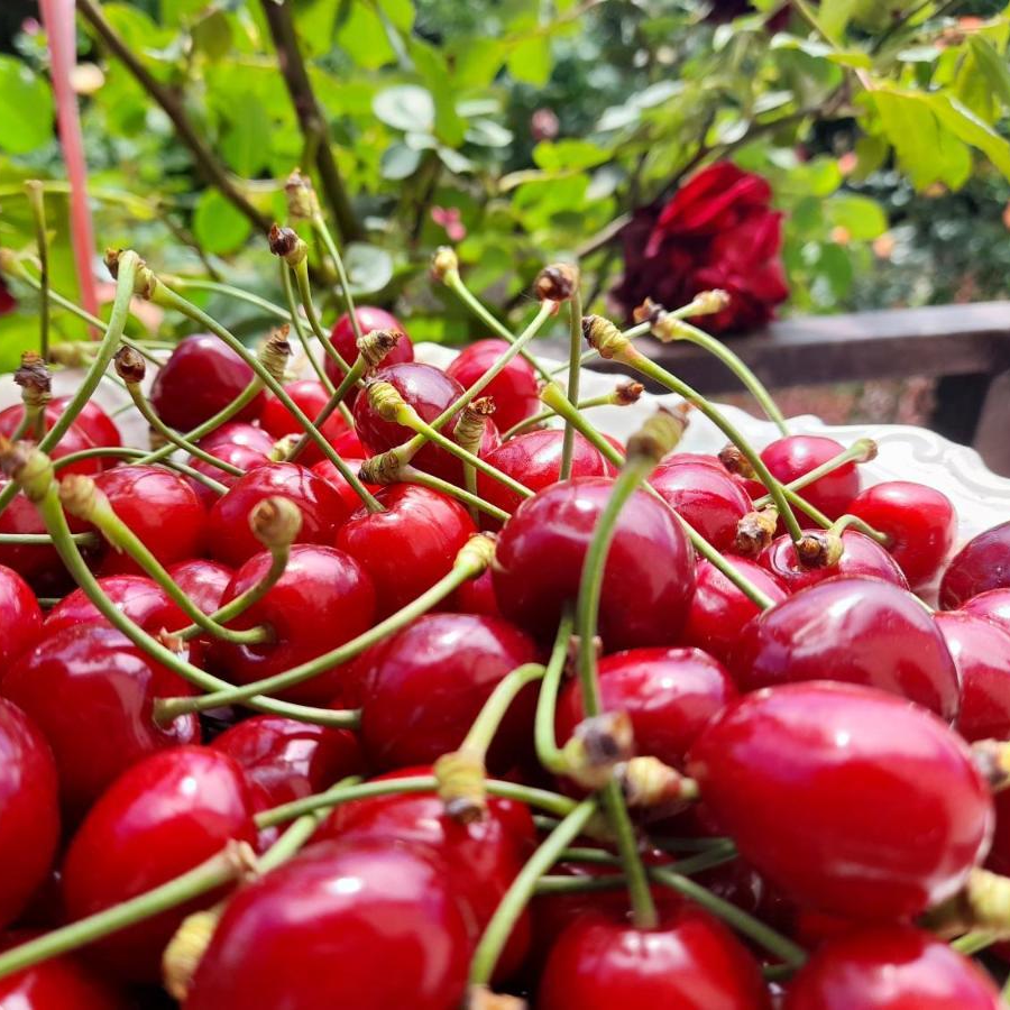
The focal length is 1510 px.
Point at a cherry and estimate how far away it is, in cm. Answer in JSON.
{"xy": [845, 796], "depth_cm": 11.8}
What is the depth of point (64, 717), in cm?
13.5
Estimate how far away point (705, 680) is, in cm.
13.2
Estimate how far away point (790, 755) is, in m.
0.119
